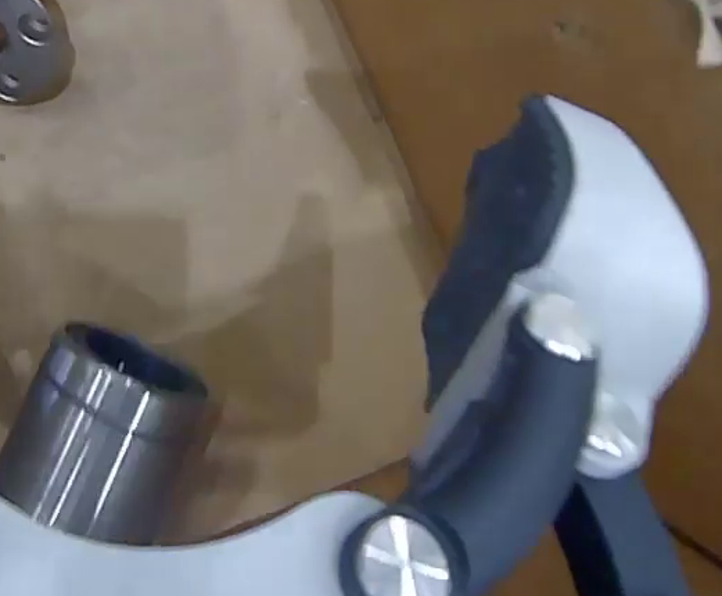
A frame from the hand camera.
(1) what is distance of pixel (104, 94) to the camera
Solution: 212 mm
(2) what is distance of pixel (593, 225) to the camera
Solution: 88 mm
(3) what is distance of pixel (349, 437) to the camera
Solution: 254 mm
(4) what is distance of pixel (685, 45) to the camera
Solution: 105 mm
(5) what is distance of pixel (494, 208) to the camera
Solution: 101 mm
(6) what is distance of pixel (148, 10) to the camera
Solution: 210 mm
